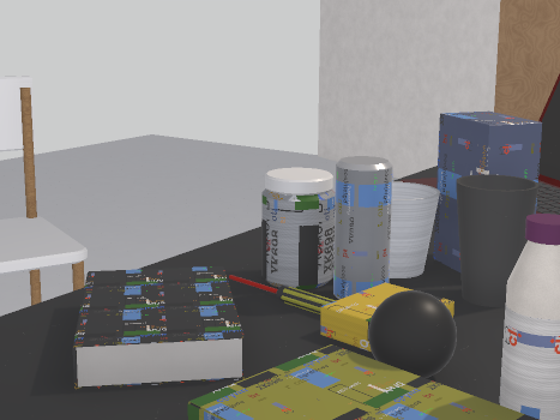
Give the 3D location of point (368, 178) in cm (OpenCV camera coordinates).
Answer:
(8.0, -2.9, 81.1)

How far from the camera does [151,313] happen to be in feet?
2.369

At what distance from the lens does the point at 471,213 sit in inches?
32.37

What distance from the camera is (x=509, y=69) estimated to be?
172.5cm

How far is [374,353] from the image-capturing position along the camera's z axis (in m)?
0.671

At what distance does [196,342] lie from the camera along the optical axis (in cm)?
67.1

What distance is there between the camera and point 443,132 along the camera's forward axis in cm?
95.1

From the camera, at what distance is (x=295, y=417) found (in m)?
0.574

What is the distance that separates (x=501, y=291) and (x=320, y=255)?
0.176 metres

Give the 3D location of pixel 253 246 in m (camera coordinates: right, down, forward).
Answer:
(-0.030, 0.042, 1.038)

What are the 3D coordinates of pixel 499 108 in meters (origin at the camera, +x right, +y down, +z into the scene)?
(0.432, -0.199, 1.752)

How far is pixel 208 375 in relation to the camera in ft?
2.226

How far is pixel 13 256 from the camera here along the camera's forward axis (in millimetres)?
2151
